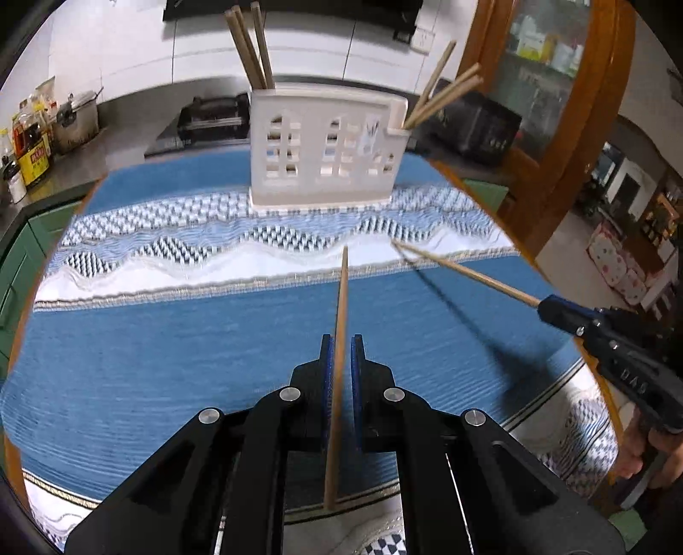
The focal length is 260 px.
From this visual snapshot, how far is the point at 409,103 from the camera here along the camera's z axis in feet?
3.062

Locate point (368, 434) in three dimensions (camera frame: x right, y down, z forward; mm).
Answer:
(7, 46, 67)

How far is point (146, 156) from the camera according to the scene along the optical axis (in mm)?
415

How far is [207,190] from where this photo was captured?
31.4cm

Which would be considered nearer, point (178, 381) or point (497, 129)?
point (178, 381)

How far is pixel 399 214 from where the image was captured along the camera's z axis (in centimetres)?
34.0

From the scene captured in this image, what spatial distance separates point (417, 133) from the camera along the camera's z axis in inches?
31.30

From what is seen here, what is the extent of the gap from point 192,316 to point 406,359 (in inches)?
7.08

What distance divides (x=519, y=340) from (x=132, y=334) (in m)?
0.373

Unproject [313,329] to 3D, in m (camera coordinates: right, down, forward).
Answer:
(-0.024, 0.043, 0.207)

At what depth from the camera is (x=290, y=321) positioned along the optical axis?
0.207 m

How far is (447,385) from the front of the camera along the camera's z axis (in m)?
0.191

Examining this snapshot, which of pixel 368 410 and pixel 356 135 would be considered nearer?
pixel 368 410

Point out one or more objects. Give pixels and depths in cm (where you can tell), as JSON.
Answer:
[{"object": "black stove", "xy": [205, 124], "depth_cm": 54.2}, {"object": "blue striped cloth", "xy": [171, 350], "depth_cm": 16.6}, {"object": "wooden chopstick", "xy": [340, 308]}, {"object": "white house-shaped utensil holder", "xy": [327, 150], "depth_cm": 26.3}]

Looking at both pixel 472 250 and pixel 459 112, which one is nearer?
pixel 472 250

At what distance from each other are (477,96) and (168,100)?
1.028 meters

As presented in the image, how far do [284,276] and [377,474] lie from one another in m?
0.182

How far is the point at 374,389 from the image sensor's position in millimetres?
83
